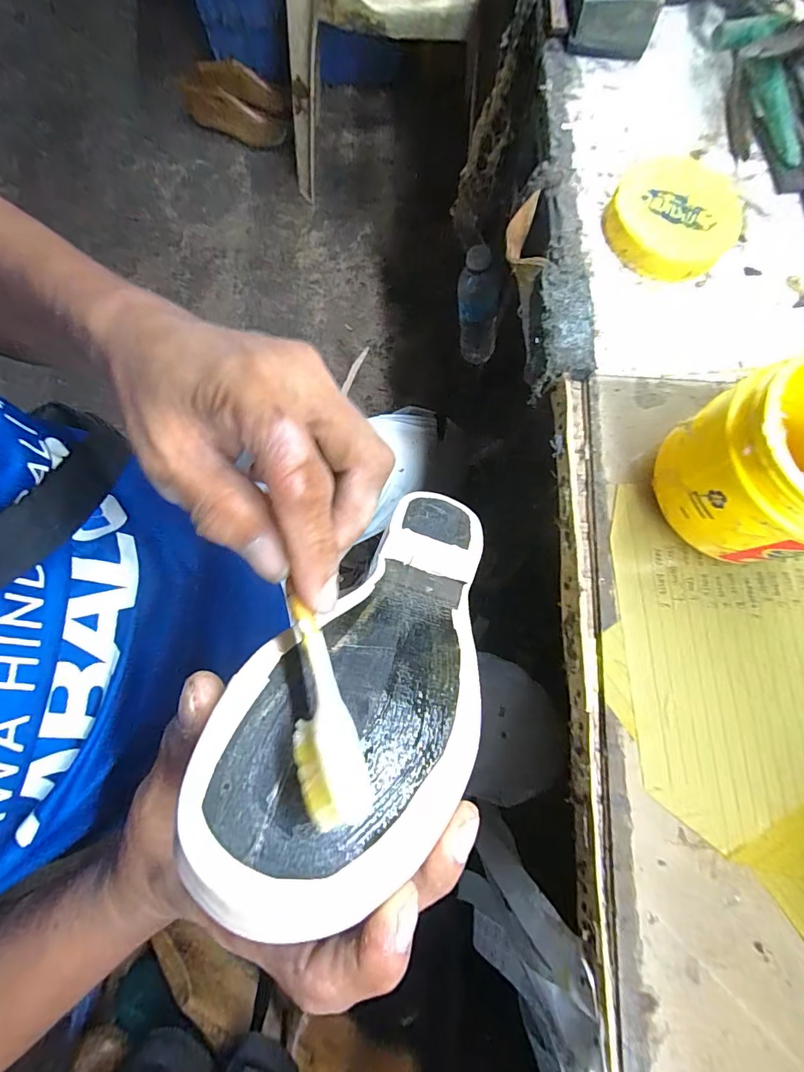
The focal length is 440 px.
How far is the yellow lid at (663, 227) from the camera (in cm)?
31.6
